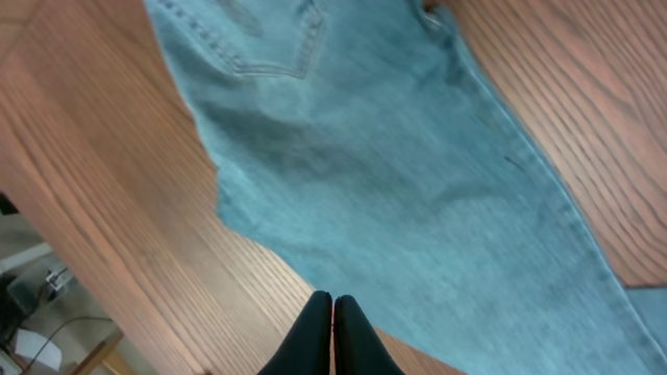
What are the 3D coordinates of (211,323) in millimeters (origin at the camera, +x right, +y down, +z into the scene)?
(-138, 151, 377)

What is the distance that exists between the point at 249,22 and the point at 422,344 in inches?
13.13

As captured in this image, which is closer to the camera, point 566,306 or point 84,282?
point 566,306

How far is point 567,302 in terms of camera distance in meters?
0.29

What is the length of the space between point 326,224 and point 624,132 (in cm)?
24.3

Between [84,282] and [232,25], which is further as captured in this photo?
[84,282]

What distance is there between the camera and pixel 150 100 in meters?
0.32

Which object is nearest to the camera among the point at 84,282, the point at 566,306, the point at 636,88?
the point at 636,88

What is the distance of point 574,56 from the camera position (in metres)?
0.24

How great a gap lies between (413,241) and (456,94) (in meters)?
0.13

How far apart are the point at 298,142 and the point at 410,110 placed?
0.10 meters

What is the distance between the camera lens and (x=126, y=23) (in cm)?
30.7

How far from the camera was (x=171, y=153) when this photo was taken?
0.33m

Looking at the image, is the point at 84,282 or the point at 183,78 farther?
the point at 84,282

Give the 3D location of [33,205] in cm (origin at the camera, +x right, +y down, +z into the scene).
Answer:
(-34.8, 2.0, 38.8)

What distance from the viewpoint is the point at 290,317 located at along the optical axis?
35.2 cm

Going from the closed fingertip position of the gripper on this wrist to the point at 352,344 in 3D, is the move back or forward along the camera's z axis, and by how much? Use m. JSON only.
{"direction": "back", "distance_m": 0.030}

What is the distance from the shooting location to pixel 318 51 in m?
0.28

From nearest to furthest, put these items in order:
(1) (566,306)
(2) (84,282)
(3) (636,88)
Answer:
(3) (636,88) < (1) (566,306) < (2) (84,282)

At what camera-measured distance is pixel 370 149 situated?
0.29 meters

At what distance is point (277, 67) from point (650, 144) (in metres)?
0.29

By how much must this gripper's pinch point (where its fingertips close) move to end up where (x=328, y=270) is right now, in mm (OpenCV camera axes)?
(-5, 45, 232)

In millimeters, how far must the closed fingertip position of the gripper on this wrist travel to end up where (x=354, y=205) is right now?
212

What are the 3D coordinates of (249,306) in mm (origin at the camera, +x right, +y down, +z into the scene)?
(-90, 126, 360)

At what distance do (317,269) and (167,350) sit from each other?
22.9 cm

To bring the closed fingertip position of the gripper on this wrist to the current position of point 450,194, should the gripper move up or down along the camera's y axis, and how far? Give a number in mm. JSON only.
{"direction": "up", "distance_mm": 29}

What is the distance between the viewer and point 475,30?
0.823 ft
